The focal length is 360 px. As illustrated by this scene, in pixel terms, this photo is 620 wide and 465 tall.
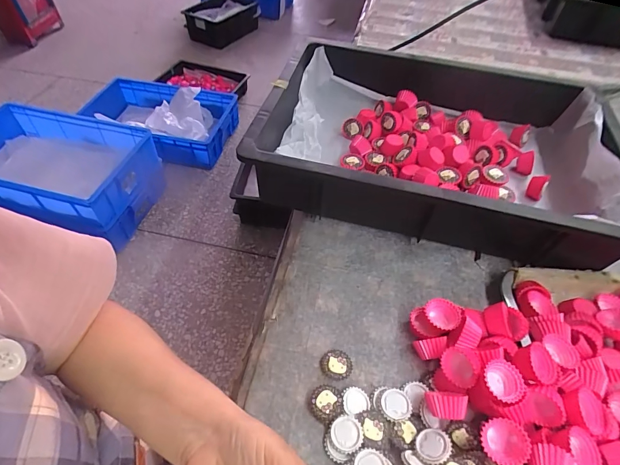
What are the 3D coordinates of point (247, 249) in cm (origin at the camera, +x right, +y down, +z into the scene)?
(-23.7, 6.3, 132.2)

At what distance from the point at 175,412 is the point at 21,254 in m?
0.158

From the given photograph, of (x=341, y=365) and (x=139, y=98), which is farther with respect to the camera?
(x=139, y=98)

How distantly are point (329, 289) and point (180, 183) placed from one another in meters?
1.296

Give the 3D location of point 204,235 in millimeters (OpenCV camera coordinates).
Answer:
(-412, 10, 1360)

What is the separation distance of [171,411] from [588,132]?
0.605 meters

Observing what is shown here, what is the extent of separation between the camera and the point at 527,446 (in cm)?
27.7

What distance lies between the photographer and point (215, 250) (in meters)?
1.321

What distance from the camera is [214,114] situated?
1.834m

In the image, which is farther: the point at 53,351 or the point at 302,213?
the point at 302,213

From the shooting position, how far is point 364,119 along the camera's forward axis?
23.44 inches

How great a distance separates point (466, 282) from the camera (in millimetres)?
419

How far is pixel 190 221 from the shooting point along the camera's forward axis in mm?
1404

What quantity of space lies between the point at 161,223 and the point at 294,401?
1226 millimetres

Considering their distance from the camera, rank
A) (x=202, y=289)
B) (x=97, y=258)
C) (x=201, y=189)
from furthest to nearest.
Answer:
(x=201, y=189) → (x=202, y=289) → (x=97, y=258)

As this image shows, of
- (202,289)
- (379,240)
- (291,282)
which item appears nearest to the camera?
(291,282)

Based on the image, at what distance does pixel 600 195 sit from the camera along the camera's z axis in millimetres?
442

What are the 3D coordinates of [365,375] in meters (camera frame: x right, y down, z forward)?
(0.051, 0.136, 0.343)

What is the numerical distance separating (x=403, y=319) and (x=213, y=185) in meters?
1.303

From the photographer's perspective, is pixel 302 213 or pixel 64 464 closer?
pixel 64 464

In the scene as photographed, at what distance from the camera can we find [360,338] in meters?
0.367

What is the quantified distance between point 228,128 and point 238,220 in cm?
61.1

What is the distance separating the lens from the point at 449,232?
16.76 inches
